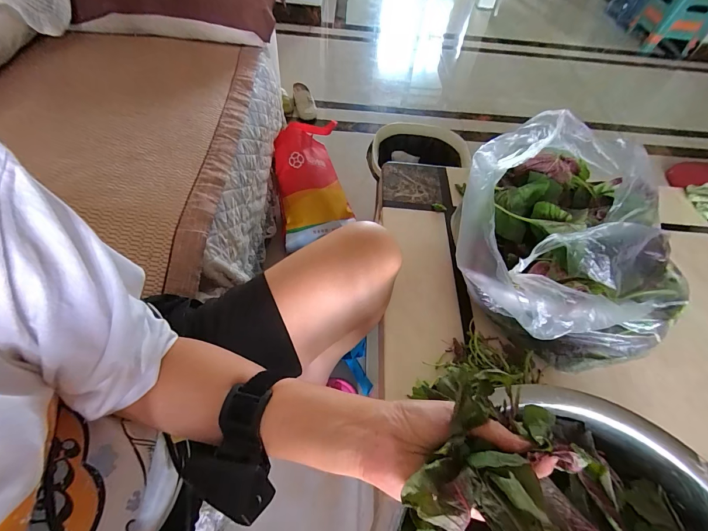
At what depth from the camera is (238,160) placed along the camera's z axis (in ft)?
2.314

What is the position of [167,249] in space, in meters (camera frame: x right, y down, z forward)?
(-0.311, -0.027, 0.540)

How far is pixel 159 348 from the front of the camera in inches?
10.92

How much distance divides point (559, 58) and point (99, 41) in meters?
2.601

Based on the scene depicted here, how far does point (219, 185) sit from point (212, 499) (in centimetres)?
53.1

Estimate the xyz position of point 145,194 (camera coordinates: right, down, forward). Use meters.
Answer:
(-0.372, -0.127, 0.580)

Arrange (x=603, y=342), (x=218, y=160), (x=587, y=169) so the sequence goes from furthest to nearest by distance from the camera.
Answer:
1. (x=218, y=160)
2. (x=587, y=169)
3. (x=603, y=342)

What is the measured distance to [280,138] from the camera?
1.036m

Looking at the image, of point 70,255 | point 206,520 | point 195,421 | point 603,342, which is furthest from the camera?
point 206,520

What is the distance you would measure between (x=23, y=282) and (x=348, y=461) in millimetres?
230

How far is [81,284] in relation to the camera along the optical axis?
0.213 m

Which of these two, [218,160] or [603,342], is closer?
[603,342]

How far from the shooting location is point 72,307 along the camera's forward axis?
20.8cm

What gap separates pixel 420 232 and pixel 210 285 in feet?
1.338

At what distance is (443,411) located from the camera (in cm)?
24.1

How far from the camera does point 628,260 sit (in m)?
0.427

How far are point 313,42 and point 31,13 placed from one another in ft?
5.284

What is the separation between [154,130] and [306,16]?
2.051 metres

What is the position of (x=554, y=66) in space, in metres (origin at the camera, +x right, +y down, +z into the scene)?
(1.387, -1.381, 2.265)

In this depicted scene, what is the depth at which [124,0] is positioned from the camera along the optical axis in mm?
870

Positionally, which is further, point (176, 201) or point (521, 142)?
point (176, 201)

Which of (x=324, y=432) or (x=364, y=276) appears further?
(x=364, y=276)

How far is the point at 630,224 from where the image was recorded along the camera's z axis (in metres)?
0.423
